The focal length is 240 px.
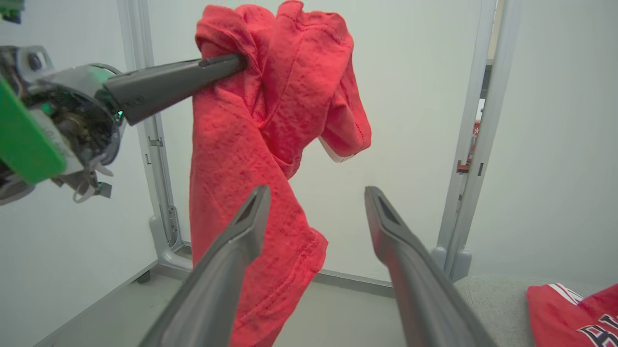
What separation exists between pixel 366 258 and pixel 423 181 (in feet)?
0.996

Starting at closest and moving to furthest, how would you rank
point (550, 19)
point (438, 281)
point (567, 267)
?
1. point (438, 281)
2. point (550, 19)
3. point (567, 267)

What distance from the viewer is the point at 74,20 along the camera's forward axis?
0.550 meters

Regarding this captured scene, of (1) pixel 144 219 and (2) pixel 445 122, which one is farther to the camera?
(1) pixel 144 219

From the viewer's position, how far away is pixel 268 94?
16.5cm

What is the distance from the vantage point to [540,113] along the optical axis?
542mm

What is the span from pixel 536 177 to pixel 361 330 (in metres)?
0.621

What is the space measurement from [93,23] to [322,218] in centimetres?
84.2

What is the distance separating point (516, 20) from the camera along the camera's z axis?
507 millimetres

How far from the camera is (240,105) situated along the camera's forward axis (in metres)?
0.157

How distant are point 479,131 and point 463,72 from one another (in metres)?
0.154

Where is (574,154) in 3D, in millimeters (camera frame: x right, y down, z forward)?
(645, -45, 541)

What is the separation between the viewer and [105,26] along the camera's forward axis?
0.615 metres

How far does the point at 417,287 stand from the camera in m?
0.063

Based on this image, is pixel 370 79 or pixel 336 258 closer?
pixel 370 79

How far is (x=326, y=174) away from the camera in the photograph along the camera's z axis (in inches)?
28.67

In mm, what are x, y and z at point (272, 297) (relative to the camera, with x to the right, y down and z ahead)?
(-22, 78, 146)

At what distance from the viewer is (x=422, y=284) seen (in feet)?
0.206

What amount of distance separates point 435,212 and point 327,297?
44.6cm

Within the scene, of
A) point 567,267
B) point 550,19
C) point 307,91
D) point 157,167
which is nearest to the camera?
point 307,91

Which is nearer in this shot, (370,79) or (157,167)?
(370,79)

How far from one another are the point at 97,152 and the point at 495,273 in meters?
0.901

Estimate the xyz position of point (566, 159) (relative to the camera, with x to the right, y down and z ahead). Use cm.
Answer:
(63.0, -3.3, 54.9)
